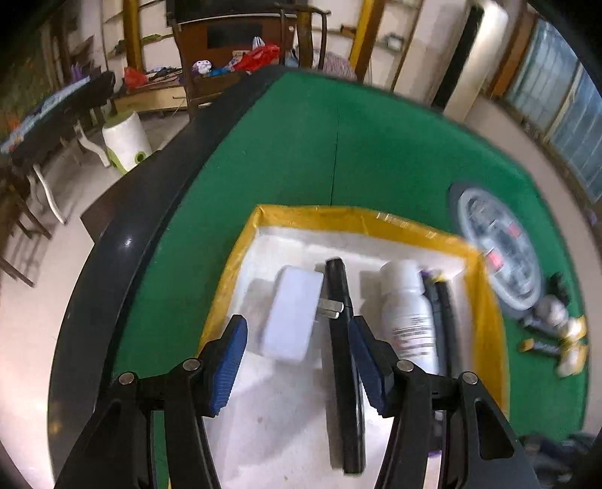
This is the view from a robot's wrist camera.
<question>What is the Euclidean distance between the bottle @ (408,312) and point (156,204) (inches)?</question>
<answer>approx. 8.5 in</answer>
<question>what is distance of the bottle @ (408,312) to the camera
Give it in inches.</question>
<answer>approx. 5.1 in</answer>
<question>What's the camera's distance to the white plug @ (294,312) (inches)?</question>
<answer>approx. 4.3 in</answer>
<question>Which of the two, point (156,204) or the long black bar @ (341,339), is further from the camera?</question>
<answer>point (156,204)</answer>
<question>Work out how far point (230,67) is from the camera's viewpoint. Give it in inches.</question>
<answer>approx. 54.2 in</answer>
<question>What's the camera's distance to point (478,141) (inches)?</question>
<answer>approx. 16.3 in</answer>
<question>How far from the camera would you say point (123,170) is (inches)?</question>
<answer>approx. 46.2 in</answer>
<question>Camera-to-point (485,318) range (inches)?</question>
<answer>approx. 5.2 in</answer>
